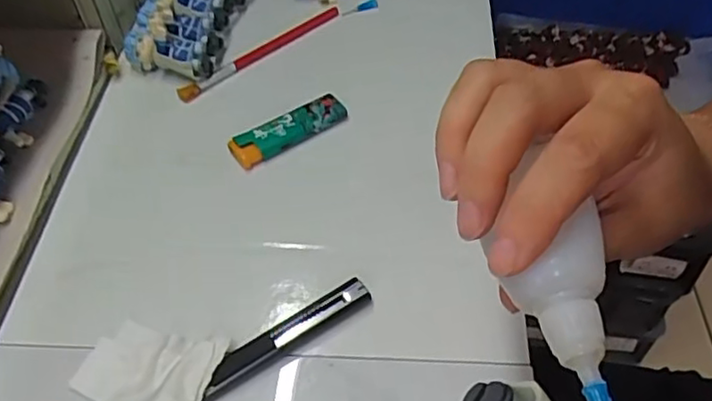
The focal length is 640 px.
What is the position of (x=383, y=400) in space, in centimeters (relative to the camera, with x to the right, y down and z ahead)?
(1.3, 9.8, 30.8)

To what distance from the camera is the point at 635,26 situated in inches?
44.82

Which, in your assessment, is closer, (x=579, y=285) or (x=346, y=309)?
(x=579, y=285)

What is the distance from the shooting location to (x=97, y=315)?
0.338m

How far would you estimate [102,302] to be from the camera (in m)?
0.344

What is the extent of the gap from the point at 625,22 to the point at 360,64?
2.743 ft

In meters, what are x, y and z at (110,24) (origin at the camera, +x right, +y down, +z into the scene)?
(-0.171, -0.122, 0.461)

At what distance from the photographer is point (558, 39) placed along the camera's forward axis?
1.159 m

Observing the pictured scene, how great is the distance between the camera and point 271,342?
0.319 meters

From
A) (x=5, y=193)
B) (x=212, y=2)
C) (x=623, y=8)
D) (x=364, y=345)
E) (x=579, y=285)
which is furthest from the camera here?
(x=623, y=8)

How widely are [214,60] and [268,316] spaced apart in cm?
20.9

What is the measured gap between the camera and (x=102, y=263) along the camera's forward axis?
1.184 ft

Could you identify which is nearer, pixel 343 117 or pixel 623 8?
pixel 343 117

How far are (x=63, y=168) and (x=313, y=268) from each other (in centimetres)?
16.7

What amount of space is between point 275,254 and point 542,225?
21.4 centimetres

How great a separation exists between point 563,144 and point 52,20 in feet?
1.275

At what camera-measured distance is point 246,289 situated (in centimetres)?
35.1

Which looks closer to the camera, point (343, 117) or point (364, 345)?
point (364, 345)

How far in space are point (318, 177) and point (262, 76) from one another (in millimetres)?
113

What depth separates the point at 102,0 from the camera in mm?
448

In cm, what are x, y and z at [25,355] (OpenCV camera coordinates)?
(-16.4, 7.7, 32.4)

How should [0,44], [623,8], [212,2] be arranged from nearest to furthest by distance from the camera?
[0,44]
[212,2]
[623,8]

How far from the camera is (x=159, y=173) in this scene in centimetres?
40.3
